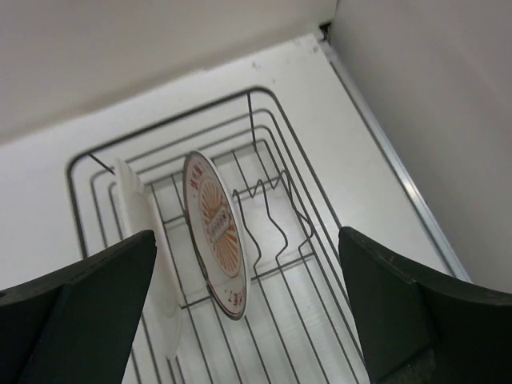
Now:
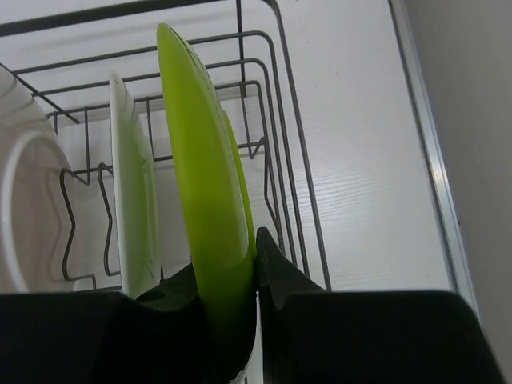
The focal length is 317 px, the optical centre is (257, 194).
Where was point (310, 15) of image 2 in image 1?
[289, 90]
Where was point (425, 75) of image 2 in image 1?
[374, 111]
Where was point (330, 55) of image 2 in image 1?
[309, 112]
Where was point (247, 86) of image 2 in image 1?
[257, 144]
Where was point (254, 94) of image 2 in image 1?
[262, 149]
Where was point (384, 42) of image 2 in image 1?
[342, 97]
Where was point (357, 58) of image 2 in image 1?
[327, 110]
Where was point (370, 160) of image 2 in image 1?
[354, 173]
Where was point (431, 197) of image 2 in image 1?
[401, 188]
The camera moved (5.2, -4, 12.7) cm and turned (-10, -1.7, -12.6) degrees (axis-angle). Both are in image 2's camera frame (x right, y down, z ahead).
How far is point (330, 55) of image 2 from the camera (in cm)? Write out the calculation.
Same point in image 1: (309, 112)
Lens distortion: small
Without the rotation = (309, 112) rotated by (10, 1.7, 12.6) degrees = (346, 65)
Shift in x = 346 − 330 = 16 px
Pixels from centre = 346 − 257 = 89 px
Depth = (focal length × move right − pixels from centre × move ahead) ÷ shift = (317 × 5.2 − 89 × 12.7) ÷ 16 = (1648.4 − 1130.3) ÷ 16 = 518.1 ÷ 16 = 32.4 cm
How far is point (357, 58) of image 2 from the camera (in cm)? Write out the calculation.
Same point in image 1: (327, 110)
Lens distortion: small
Without the rotation = (327, 110) rotated by (10, 1.7, 12.6) degrees = (366, 67)
Shift in x = 366 − 357 = 9 px, too small to triangulate
Depth ≈ 31.7 cm
